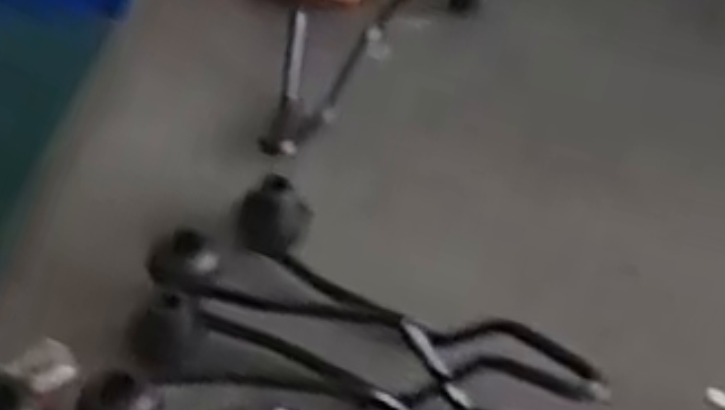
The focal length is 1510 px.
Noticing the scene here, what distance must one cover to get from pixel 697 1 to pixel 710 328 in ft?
0.852

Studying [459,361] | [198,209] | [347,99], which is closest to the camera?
[459,361]

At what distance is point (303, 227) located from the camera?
70.5 centimetres

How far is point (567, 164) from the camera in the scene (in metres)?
0.781

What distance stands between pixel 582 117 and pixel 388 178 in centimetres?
12.4

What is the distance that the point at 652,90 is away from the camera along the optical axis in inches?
32.69

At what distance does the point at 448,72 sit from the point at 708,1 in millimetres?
171

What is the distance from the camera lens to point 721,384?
673mm

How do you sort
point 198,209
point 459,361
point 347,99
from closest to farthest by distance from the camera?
point 459,361
point 198,209
point 347,99

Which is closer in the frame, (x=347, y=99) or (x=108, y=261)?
(x=108, y=261)

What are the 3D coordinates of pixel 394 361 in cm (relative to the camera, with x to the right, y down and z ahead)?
(1.4, 6.7, 64.9)

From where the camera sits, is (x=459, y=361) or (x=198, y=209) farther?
(x=198, y=209)

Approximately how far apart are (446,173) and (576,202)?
0.065m

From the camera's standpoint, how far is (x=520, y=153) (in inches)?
30.71

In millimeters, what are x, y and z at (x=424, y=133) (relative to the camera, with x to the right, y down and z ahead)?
(31, -37, 781)

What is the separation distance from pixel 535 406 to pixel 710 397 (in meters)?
0.087

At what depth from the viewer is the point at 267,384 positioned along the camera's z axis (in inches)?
24.96

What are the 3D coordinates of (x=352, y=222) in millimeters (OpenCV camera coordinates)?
(-5, 9, 718)

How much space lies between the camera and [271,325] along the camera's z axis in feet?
2.143

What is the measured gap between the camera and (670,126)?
81.1 cm

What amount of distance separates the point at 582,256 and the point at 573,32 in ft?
0.605

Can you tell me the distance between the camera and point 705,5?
884mm
